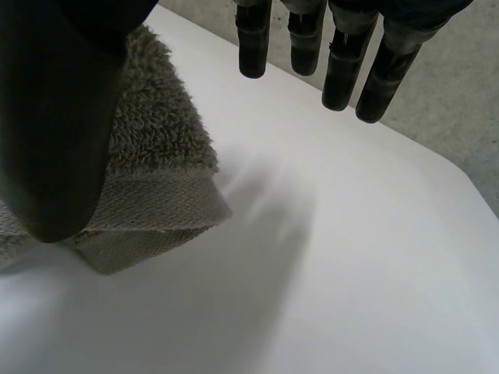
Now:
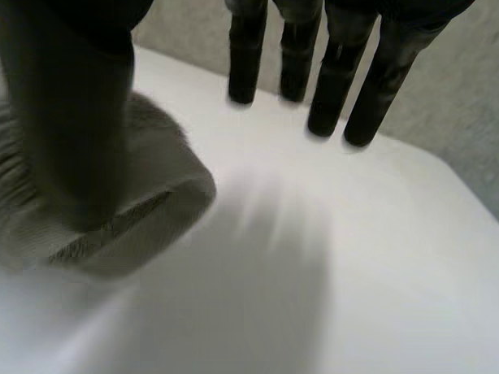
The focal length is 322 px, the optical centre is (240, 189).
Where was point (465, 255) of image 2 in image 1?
[481, 268]
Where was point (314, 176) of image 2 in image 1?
[345, 172]
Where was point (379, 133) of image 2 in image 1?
[404, 135]
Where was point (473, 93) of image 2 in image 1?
out of view
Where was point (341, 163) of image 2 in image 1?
[370, 162]
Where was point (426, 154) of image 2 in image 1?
[447, 162]
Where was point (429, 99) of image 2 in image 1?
[460, 108]
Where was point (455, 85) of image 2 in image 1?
[490, 98]
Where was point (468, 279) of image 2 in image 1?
[484, 291]
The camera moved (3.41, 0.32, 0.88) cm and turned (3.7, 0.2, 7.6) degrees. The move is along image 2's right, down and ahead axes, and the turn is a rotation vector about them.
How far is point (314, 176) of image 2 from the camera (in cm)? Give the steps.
Match in image 1: (345, 172)
Lens distortion: small
Without the rotation = (345, 172) rotated by (-3.7, -0.2, -7.6) degrees = (342, 179)
Shift in x = 342 - 314 = 28 px
Pixels from centre = 342 - 240 = 102 px
Depth = (focal length × move right - pixels from centre × move ahead) / shift = (322 × 3.41 - 102 × 0.88) / 28 = (1098.02 - 89.76) / 28 = 1008.26 / 28 = 36.0 cm
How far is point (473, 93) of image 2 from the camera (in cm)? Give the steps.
Match in image 1: out of view, so can't triangulate
Depth ≈ 56.0 cm
